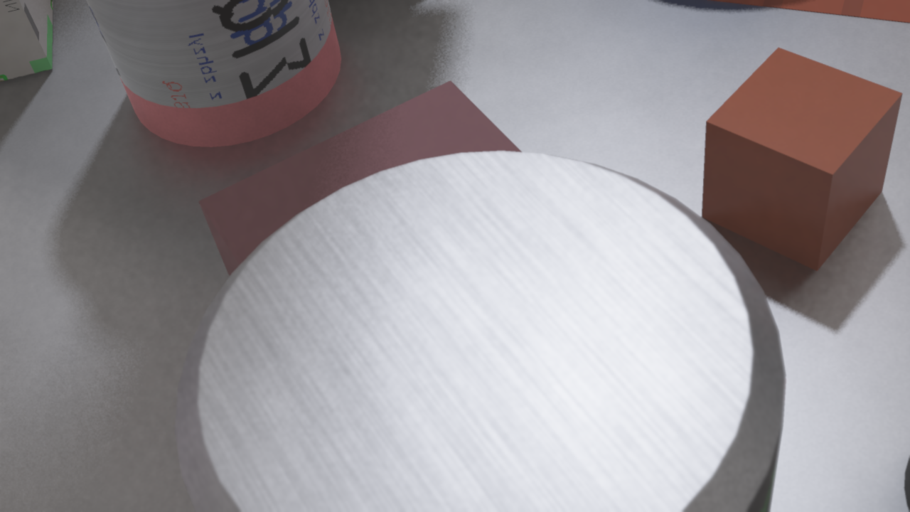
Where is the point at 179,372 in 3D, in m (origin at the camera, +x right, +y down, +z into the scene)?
(-0.067, 0.028, 0.283)

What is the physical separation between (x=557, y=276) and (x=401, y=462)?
3.1cm

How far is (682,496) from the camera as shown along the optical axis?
0.121 metres

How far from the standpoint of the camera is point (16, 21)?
1.175 feet

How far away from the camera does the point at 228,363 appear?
14.1 centimetres

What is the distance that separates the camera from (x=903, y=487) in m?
0.239

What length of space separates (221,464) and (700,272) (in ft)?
0.201

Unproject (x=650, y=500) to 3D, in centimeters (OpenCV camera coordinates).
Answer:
(2.0, 2.6, 12.2)

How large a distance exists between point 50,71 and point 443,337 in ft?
0.905

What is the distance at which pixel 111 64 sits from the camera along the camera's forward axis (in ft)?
1.219

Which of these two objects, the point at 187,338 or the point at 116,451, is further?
the point at 187,338

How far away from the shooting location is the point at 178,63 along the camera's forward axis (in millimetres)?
315

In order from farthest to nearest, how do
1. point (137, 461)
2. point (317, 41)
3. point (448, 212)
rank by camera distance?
point (317, 41)
point (137, 461)
point (448, 212)

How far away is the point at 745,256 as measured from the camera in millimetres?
286

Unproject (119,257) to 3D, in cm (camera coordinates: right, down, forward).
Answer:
(-9.1, 0.0, 31.3)

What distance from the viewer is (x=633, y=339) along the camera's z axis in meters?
0.136

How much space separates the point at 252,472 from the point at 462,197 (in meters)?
0.047

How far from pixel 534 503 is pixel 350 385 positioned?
0.089 ft

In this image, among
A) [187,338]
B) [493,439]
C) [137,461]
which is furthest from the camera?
[187,338]

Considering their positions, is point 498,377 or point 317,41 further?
point 317,41

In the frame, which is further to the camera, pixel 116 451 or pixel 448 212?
pixel 116 451

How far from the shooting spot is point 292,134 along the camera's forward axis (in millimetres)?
338

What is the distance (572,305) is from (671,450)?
0.023 m
